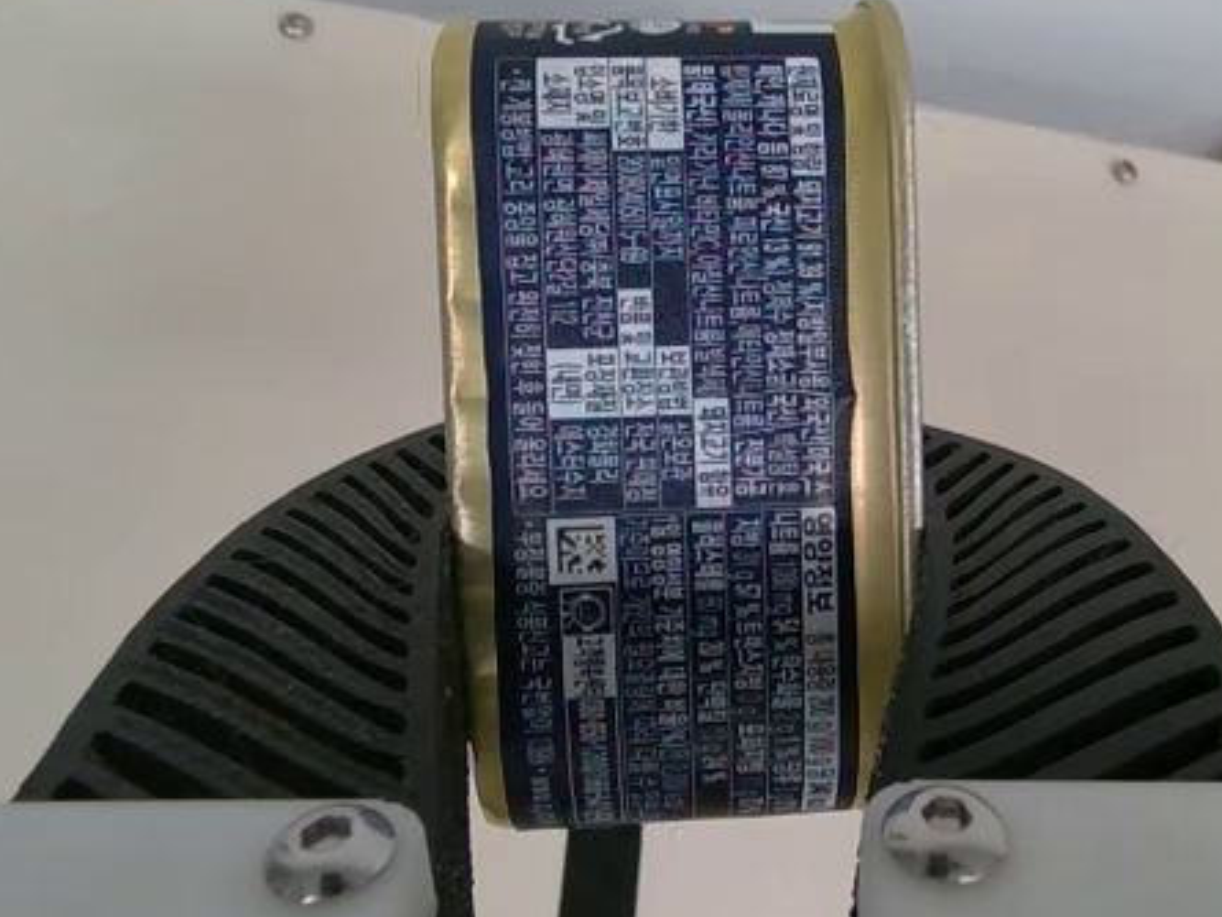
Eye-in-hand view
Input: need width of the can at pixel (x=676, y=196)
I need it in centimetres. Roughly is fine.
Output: Width-wise, the can at pixel (x=676, y=196) comes in at 4cm.
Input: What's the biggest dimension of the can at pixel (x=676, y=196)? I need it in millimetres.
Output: At full length, the can at pixel (x=676, y=196) measures close to 77mm.
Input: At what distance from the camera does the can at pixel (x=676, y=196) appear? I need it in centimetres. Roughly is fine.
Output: The can at pixel (x=676, y=196) lies at roughly 10cm from the camera.
